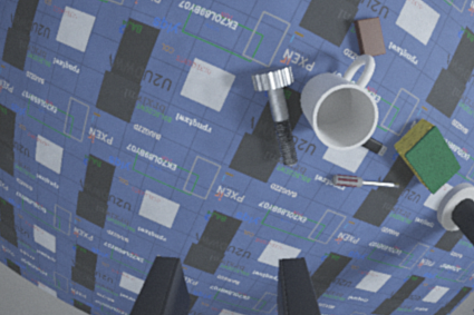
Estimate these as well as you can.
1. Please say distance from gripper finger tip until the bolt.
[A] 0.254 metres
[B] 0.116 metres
A
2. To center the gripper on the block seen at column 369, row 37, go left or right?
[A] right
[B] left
A
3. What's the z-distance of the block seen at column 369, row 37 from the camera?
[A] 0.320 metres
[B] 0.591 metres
A
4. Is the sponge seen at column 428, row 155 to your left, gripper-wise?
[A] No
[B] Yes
A
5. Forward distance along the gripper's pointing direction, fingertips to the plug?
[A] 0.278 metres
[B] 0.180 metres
A
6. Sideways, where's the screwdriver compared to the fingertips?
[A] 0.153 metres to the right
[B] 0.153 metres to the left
A
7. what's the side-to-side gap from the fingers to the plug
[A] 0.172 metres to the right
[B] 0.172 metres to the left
A
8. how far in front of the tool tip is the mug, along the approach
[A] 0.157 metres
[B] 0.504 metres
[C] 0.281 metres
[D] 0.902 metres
C
